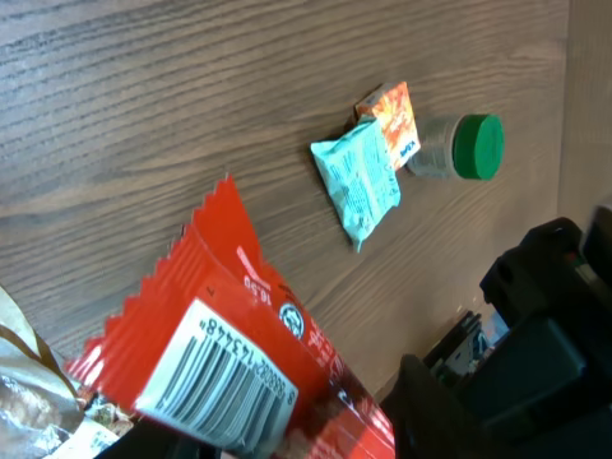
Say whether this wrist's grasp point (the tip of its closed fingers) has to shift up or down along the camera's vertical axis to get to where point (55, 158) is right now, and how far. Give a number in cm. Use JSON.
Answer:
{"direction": "up", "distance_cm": 7.4}

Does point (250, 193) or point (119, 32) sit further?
point (250, 193)

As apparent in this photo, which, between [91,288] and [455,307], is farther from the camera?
[455,307]

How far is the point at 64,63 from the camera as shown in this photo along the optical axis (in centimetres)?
22.5

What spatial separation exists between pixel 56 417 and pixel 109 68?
0.661ft

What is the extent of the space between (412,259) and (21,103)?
417 millimetres

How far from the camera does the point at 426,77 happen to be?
464 millimetres

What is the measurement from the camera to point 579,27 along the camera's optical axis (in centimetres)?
69.9

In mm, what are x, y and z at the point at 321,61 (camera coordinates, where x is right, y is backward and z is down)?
(14, -354, -143)

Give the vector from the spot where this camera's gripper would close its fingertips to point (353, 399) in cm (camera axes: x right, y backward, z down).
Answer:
(1.2, -0.1, 0.6)

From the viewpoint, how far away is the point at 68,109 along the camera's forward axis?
0.754ft

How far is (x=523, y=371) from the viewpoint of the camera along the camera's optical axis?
12.5 centimetres

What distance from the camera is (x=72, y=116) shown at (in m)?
0.232

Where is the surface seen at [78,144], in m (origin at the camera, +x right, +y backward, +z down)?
(-0.131, -0.236, -0.049)

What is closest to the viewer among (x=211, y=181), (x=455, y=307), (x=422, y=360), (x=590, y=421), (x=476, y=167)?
(x=590, y=421)

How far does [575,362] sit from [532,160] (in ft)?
2.310

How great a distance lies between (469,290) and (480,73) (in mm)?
314

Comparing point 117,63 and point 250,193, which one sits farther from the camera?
point 250,193

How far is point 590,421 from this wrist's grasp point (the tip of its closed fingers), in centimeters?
8.5

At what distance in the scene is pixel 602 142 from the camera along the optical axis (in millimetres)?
742

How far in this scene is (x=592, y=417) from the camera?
114mm

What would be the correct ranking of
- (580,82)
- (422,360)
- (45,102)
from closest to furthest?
1. (45,102)
2. (422,360)
3. (580,82)

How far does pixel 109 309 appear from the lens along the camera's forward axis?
264mm

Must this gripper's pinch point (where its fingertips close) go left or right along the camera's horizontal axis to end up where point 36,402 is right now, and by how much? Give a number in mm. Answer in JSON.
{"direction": "left", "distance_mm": 146}

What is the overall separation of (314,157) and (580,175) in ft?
2.244

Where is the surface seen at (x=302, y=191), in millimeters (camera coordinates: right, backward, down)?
(-3, -363, -33)

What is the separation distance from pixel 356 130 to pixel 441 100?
19.3 cm
